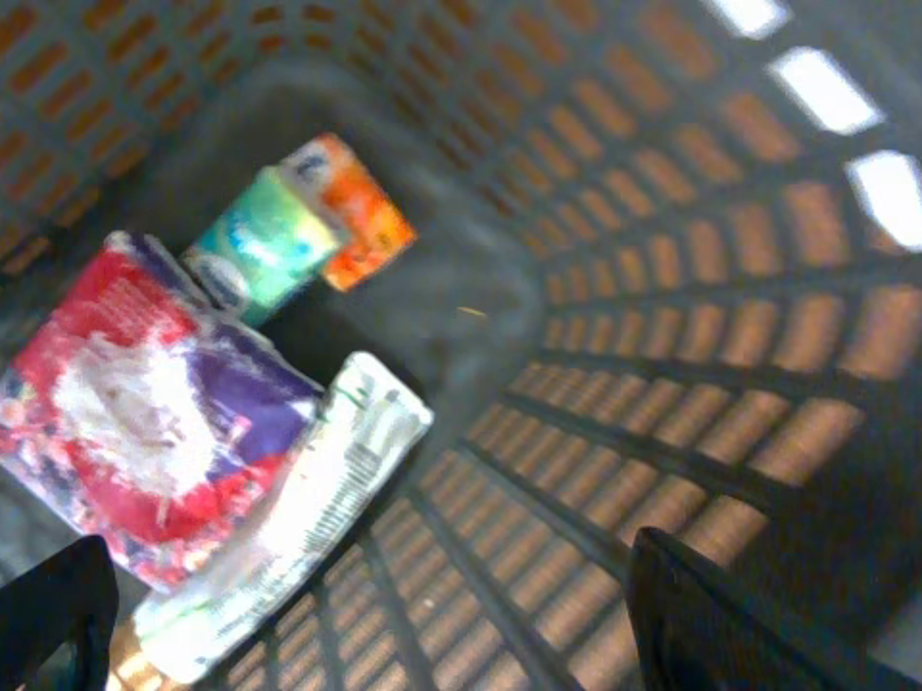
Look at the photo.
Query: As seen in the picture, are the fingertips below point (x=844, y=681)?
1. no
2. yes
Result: 1
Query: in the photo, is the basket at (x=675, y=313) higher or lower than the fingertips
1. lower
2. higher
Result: 2
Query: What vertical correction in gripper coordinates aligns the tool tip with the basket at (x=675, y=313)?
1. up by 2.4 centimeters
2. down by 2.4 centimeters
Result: 2
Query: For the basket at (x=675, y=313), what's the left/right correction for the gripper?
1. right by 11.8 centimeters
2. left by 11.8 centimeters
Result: 1
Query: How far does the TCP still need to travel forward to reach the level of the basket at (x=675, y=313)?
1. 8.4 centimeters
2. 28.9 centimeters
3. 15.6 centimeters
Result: 3
